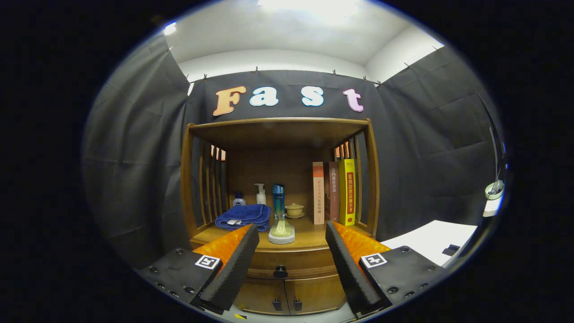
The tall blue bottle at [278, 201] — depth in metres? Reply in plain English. That's 0.680 m.
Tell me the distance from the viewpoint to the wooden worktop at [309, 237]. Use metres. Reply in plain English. 0.415 m.
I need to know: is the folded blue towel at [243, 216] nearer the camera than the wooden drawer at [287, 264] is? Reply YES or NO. NO.
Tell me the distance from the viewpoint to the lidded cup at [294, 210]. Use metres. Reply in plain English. Estimated at 0.639 m.
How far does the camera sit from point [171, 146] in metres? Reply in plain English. About 0.897 m from the camera.
